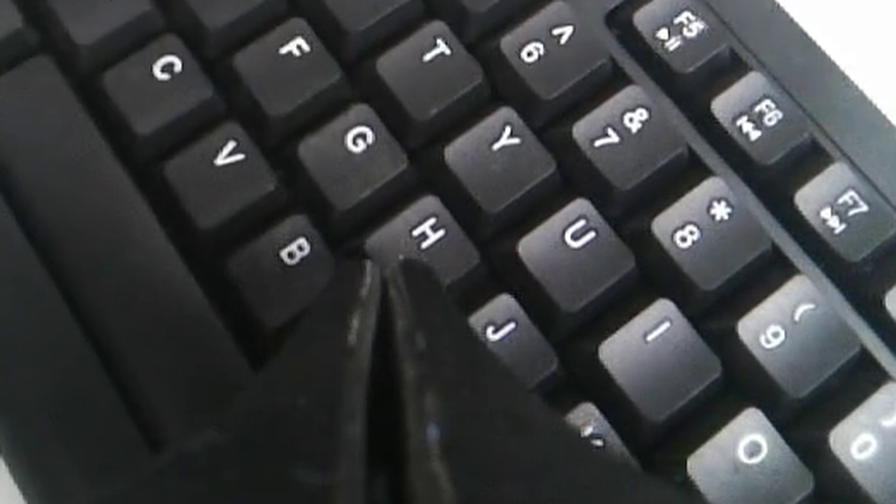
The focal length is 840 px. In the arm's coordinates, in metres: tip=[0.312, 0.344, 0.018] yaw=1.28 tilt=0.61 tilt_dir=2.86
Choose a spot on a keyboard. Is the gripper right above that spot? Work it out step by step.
Keyboard: at (194, 26)
Going straight down, the gripper lands at: (380, 365)
Error right in the picture ~ -0.032 m
Error up in the picture ~ 0.054 m
Picture right, in the arm's axes = (cos(yaw), sin(yaw)) = (cos(1.28), sin(1.28)) = (0.287, 0.958)
Picture up, in the arm's axes = (-sin(yaw), cos(yaw)) = (-0.958, 0.287)
Move = error right * picture right + error up * picture up = -0.032 * (0.287, 0.958) + 0.054 * (-0.958, 0.287) = (-0.061, -0.015) m
Target = tip + move = (0.312, 0.344) + (-0.061, -0.015) = (0.251, 0.329) m
Length of the move = sqrt((-0.061)**2 + (-0.015)**2) = 0.063 m
Lined up (within 0.02 m)? 0.063 >= 0.02, so no
